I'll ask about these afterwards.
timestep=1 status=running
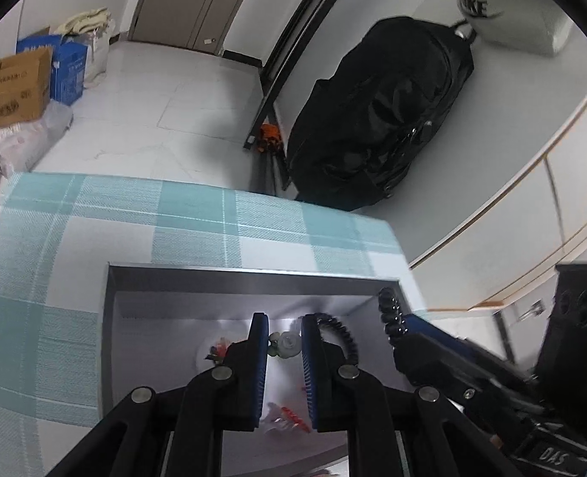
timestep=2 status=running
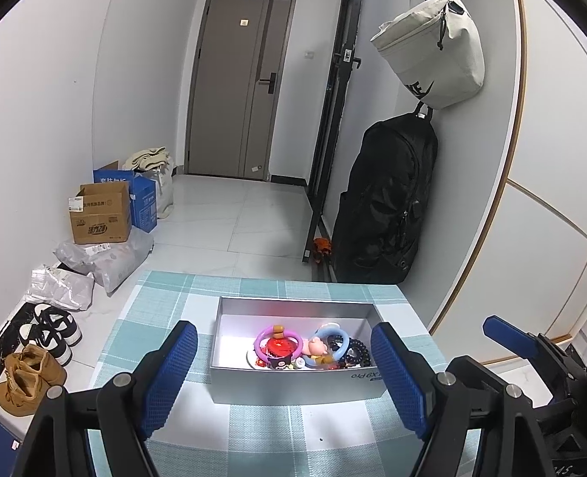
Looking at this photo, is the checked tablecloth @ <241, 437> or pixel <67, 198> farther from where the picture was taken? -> It would be pixel <67, 198>.
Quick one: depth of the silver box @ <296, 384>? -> About 20.2 centimetres.
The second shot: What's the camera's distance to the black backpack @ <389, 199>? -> Estimated at 52.3 centimetres.
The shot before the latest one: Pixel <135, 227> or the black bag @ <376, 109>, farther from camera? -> the black bag @ <376, 109>
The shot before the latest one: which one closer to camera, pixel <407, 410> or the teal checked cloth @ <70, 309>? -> Pixel <407, 410>, it seems.
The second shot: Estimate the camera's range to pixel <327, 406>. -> Depth: 22.5 centimetres.
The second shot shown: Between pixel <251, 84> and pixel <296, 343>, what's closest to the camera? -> The nearer one is pixel <296, 343>.
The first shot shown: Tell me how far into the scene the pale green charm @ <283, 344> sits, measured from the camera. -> That's 11.7 centimetres.
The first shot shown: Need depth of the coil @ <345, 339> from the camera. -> Close to 18.9 centimetres.
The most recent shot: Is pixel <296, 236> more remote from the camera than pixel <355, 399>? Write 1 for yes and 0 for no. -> 1
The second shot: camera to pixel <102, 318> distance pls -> Close to 71.3 centimetres.
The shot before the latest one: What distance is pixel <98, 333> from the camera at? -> Roughly 7.4 centimetres.
